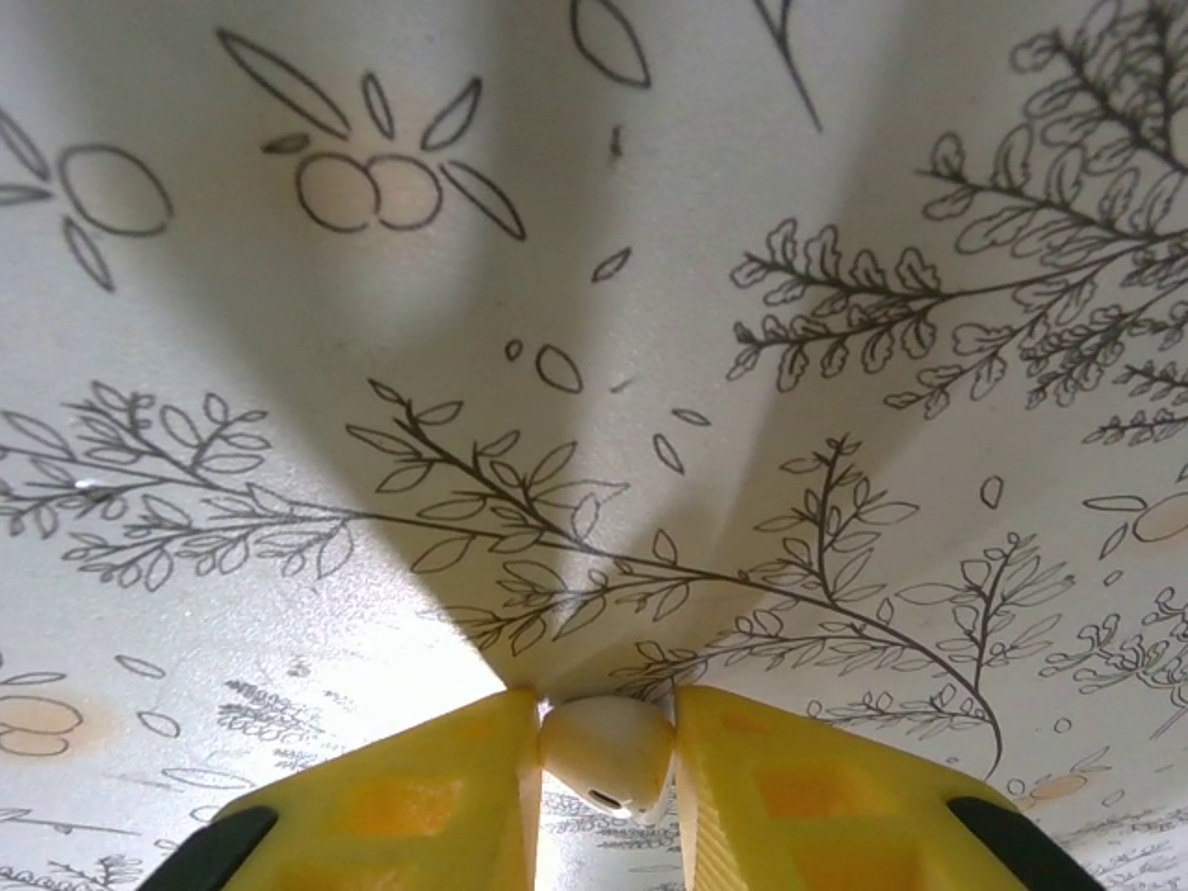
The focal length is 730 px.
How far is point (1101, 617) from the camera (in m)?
0.100
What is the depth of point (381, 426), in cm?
5.8
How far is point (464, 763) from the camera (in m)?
0.071
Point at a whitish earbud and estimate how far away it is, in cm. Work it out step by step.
Position in the image: (604, 743)
Edges: (597, 808), (613, 696)
Size in pixels = sqrt((613 - 597)^2 + (808 - 696)^2) = 113 px
True size: about 1.4 cm
Depth = focal length * true size / size in pixels = 730 * 1.4 / 113 = 9.0 cm
